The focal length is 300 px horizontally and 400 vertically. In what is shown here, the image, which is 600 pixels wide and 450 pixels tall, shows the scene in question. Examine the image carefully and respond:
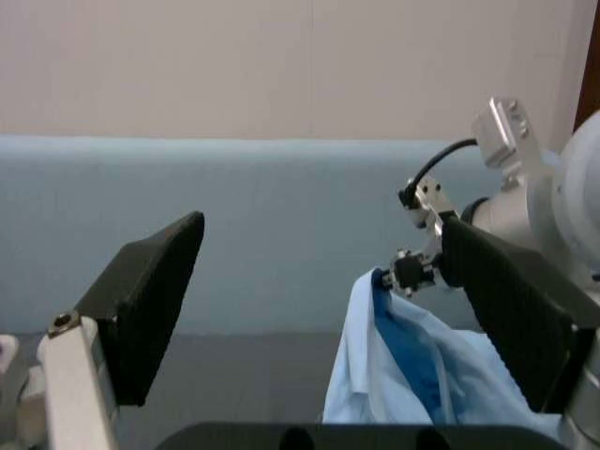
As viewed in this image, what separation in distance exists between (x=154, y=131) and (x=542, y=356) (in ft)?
2.996

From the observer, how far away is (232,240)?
0.774 m

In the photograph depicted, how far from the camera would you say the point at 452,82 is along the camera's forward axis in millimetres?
848

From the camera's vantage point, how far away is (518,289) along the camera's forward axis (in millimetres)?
89

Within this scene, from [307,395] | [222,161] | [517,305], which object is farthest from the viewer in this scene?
[222,161]

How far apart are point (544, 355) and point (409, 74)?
87.1 cm

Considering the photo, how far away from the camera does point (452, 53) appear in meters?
0.834

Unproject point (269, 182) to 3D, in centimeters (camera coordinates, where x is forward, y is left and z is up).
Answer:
(75.7, 6.8, 8.4)

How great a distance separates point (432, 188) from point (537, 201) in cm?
11.2

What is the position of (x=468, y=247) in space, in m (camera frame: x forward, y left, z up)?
(0.115, -0.065, -0.006)

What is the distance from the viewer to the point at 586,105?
76.1cm

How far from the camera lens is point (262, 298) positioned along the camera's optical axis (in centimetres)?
80.2

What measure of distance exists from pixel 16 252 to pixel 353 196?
2.792ft

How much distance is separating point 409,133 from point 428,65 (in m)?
0.146

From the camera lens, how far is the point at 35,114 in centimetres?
81.2

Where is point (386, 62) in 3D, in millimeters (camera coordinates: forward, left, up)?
(832, -248, 341)

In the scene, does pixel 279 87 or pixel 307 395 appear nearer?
pixel 307 395

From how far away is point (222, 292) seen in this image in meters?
0.794

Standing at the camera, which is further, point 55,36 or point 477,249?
point 55,36

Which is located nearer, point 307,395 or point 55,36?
point 307,395

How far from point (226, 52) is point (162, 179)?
304 millimetres

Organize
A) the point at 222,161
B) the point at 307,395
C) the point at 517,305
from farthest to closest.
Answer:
the point at 222,161
the point at 307,395
the point at 517,305

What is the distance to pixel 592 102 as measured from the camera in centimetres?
74.8
